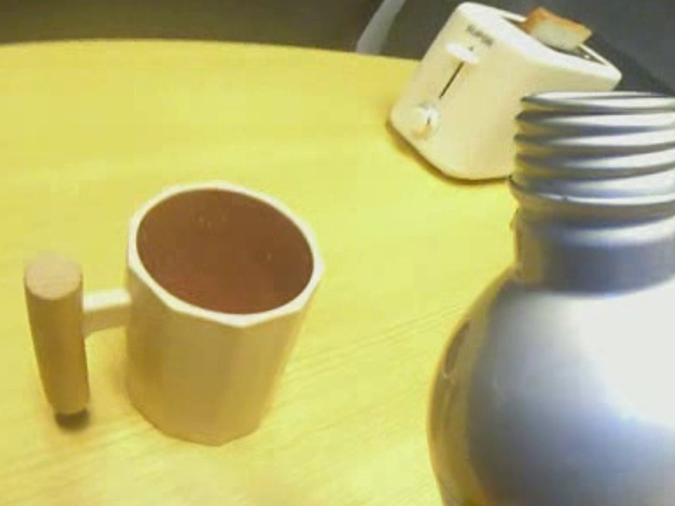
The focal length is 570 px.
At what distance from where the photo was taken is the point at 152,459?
10.34 inches

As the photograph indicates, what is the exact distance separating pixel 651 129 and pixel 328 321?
314 mm

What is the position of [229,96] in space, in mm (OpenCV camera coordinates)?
(-124, -177, 567)

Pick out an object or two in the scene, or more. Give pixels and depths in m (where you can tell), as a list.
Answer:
- pale wooden table [39,156]
- cream toaster [485,86]: 0.519 m
- wooden peg handle [61,339]

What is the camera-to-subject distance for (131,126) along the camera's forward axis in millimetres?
491

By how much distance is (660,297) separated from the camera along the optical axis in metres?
0.074

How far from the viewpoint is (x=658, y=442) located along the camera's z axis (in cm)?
6.5

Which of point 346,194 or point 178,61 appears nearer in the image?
point 346,194

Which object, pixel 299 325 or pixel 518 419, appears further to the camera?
pixel 299 325

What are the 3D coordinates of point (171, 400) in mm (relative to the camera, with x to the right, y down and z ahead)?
(-83, 72, 254)

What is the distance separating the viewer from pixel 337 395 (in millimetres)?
324

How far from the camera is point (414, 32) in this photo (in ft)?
3.426

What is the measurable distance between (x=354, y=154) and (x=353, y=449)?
1.128 feet

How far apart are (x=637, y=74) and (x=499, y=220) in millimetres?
405

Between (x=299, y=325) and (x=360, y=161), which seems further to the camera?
(x=360, y=161)

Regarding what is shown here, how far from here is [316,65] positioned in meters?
0.697

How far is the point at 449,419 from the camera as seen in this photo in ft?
0.286

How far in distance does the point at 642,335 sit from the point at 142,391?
0.821 ft
